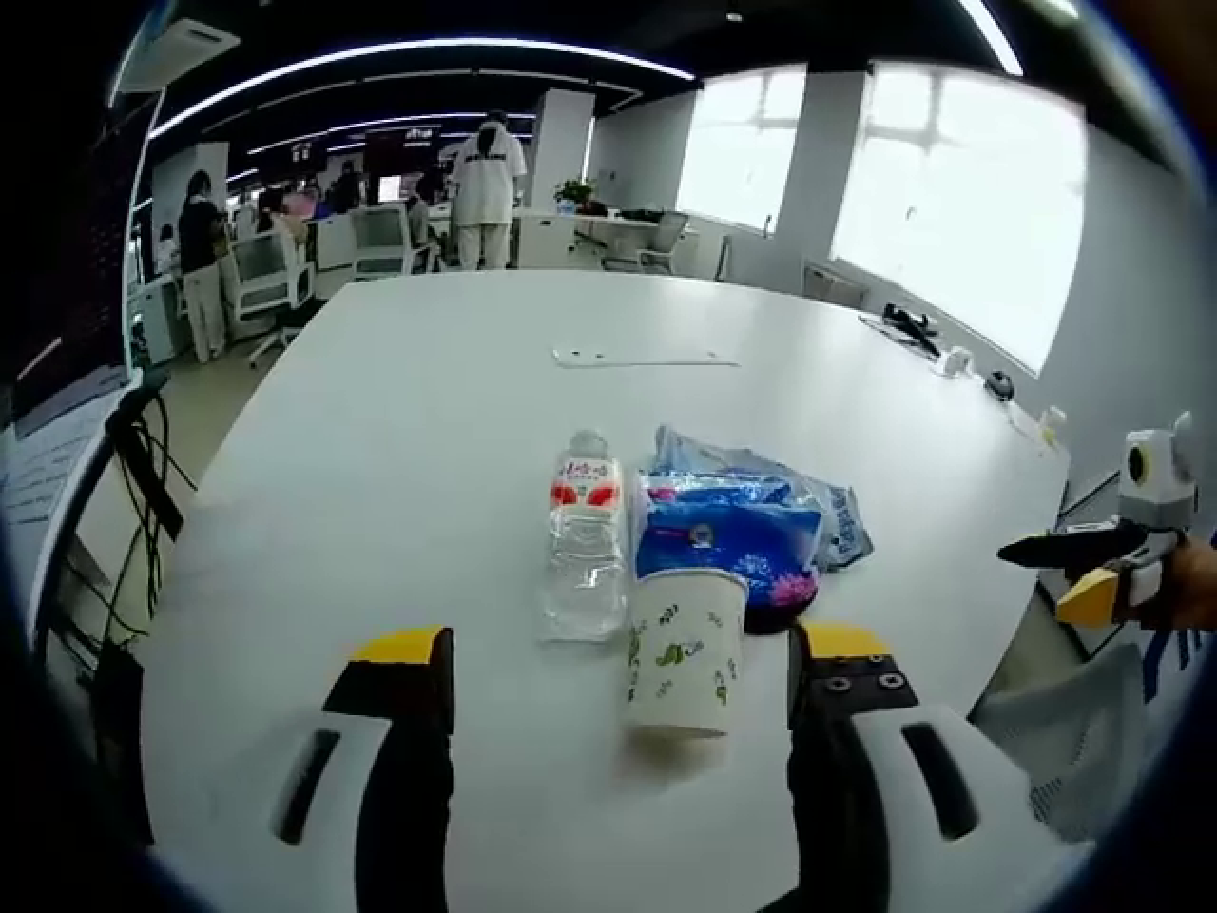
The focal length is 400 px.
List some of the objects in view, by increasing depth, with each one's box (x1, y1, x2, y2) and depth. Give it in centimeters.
white paper cup: [626, 569, 747, 738]; 18.0 cm
clear plastic bottle: [542, 430, 626, 641]; 23.7 cm
blue wipes package: [635, 502, 823, 633]; 26.0 cm
blue wipes package: [652, 426, 873, 571]; 31.4 cm
gray mesh chair: [350, 204, 434, 280]; 188.7 cm
gray mesh chair: [601, 211, 688, 276]; 304.7 cm
green potted plant: [553, 179, 593, 211]; 312.7 cm

